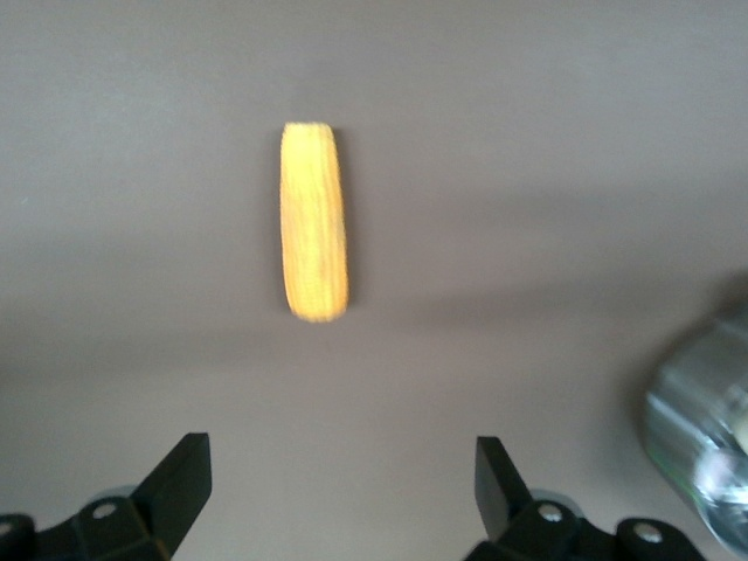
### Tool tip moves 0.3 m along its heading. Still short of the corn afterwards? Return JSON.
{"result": false}

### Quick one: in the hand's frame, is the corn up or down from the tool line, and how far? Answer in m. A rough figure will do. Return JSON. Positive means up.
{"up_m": 0.08}

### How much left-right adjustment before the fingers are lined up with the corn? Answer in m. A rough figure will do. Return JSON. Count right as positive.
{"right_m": -0.04}

